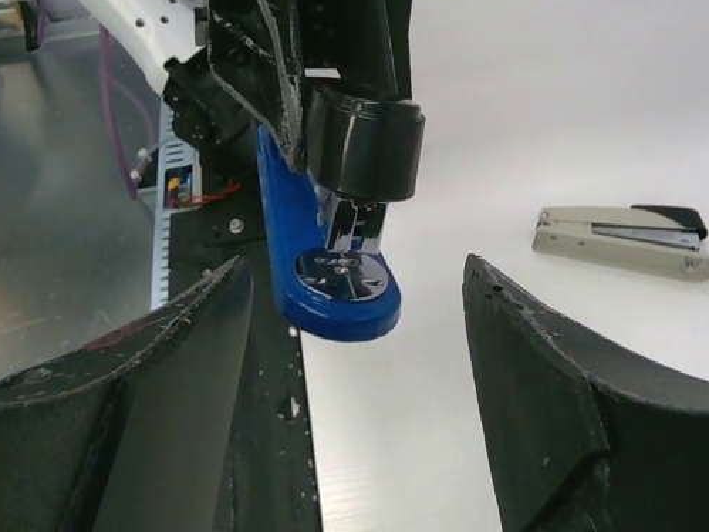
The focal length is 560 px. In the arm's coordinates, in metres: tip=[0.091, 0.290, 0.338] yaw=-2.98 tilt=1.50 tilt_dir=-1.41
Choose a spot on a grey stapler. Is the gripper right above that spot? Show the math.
Grey stapler: at (650, 239)
Spot straight below the gripper: (357, 281)
Offset right in the image ≈ 0.246 m
Offset up in the image ≈ 0.183 m
Image right, in the arm's axes = (cos(yaw), sin(yaw)) = (cos(-2.98), sin(-2.98)) = (-0.987, -0.161)
Image up, in the arm's axes = (-sin(yaw), cos(yaw)) = (0.161, -0.987)
Move = offset right × image right + offset up × image up = 0.246 × (-0.987, -0.161) + 0.183 × (0.161, -0.987) = (-0.213, -0.220) m
New position = tip + move = (0.091, 0.290) + (-0.213, -0.220) = (-0.122, 0.070) m
Distance to move = √((-0.213)² + (-0.220)²) = 0.306 m
Lined up (within 0.02 m)? 0.306 ≥ 0.02, so no
